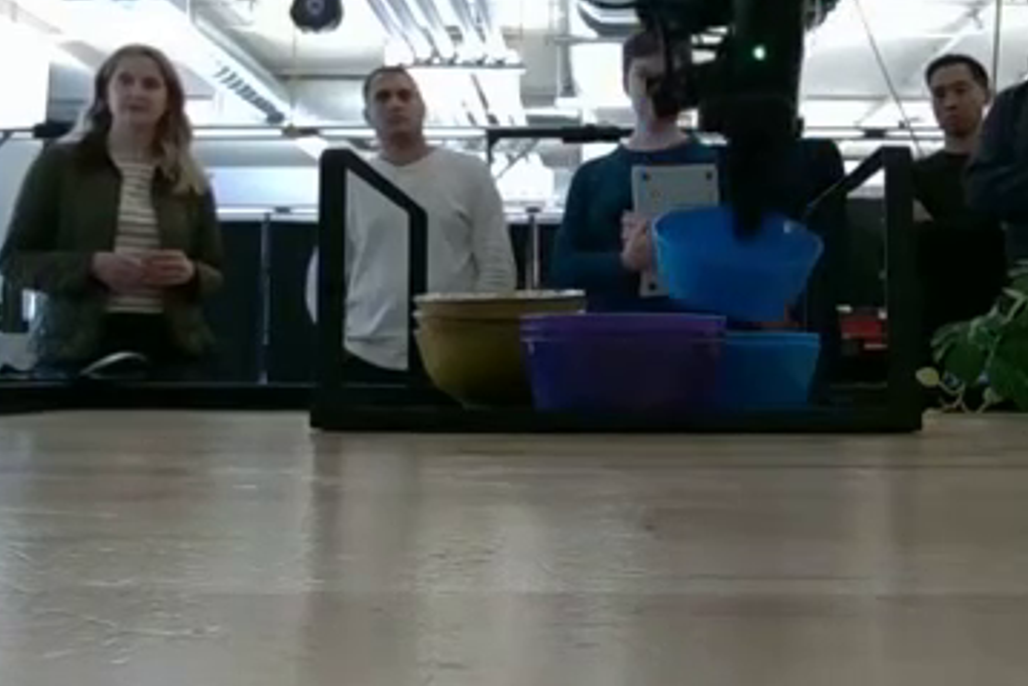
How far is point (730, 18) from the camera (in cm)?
68.2
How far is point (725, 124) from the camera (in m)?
0.616
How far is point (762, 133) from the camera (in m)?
0.610
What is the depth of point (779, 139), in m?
0.610
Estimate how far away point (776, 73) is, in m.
0.672
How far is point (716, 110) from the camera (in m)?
0.616
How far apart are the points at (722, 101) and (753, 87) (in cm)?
6.7
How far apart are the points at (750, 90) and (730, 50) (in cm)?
3.3
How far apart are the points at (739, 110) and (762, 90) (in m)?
0.069
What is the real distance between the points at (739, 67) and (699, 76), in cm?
2.9
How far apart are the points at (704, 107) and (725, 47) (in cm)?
8.4
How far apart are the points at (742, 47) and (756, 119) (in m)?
0.088
